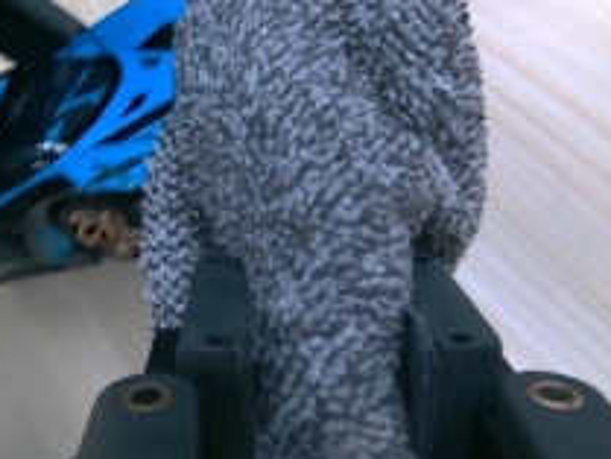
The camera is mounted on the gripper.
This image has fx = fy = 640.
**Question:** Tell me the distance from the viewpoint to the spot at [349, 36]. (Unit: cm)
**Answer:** 9.7

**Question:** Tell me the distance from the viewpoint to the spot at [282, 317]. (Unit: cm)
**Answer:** 8.6

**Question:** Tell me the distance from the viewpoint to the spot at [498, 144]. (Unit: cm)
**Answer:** 23.6

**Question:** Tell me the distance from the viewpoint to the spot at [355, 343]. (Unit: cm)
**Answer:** 8.3

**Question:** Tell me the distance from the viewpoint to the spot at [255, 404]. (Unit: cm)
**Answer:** 8.3

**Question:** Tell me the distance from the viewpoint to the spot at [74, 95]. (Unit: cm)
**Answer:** 14.4

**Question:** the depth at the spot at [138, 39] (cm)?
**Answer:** 14.9

